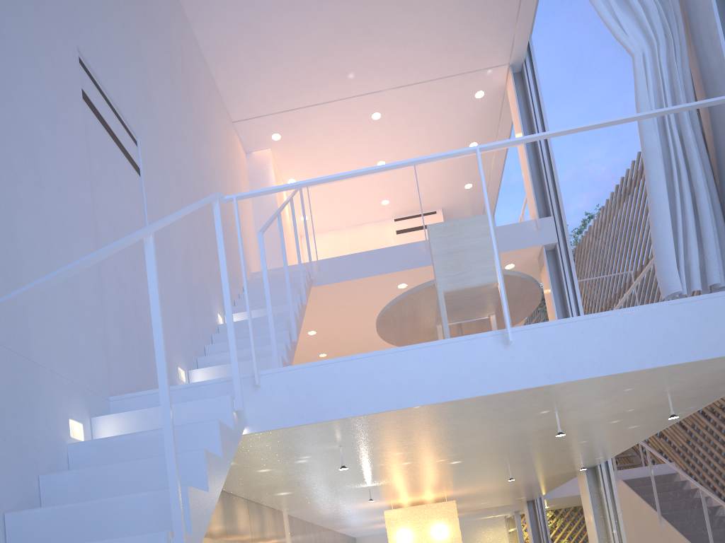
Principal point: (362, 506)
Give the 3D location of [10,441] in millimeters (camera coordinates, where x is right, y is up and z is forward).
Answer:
(-704, 128, 1164)

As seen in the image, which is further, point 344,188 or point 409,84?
point 344,188

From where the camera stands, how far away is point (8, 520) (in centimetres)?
111

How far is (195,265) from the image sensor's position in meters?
2.51

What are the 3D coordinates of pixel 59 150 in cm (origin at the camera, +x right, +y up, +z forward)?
(-79, 93, 152)

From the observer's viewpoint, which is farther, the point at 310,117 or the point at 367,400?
the point at 310,117

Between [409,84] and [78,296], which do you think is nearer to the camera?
[78,296]

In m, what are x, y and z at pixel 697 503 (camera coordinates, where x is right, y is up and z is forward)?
(2.68, 0.02, 4.67)

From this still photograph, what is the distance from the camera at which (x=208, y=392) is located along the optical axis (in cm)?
157

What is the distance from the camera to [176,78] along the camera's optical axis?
264cm

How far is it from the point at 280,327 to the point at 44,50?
1204 mm

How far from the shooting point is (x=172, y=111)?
251cm

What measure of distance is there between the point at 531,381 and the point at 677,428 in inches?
168

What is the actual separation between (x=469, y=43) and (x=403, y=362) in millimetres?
2976

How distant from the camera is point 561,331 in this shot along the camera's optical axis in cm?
148

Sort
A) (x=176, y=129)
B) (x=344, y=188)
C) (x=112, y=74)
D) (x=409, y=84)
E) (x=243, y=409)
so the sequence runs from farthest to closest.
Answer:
(x=344, y=188) → (x=409, y=84) → (x=176, y=129) → (x=112, y=74) → (x=243, y=409)

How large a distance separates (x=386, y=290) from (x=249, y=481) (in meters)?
2.01

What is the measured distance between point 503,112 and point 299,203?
5.27 ft

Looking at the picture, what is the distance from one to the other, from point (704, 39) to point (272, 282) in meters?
2.23

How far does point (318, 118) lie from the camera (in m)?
3.75

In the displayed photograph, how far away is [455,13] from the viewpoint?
3.15 meters

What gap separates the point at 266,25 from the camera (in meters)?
3.07

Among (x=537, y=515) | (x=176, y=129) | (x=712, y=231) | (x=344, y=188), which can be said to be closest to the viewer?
(x=712, y=231)
